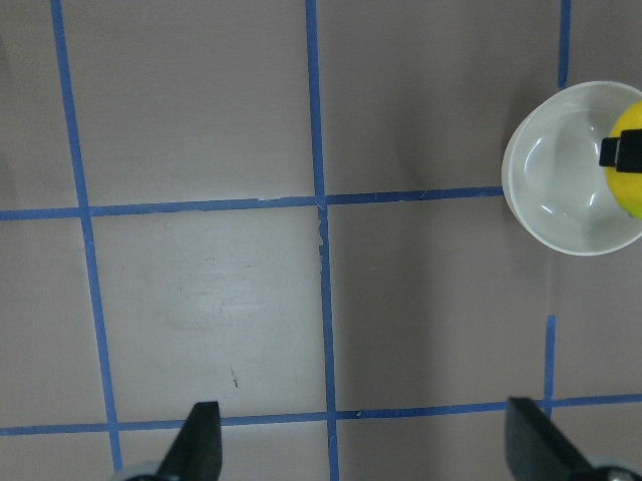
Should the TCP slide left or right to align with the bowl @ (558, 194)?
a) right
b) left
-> a
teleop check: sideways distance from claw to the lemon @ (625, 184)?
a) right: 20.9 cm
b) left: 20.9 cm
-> a
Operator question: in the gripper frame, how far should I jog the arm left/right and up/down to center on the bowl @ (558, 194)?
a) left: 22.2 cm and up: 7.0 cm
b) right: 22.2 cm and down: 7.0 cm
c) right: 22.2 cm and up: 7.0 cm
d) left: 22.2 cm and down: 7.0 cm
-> c
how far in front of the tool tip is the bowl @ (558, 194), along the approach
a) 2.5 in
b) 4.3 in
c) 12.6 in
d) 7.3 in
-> c
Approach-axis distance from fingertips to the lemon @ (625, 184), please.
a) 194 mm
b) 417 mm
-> a
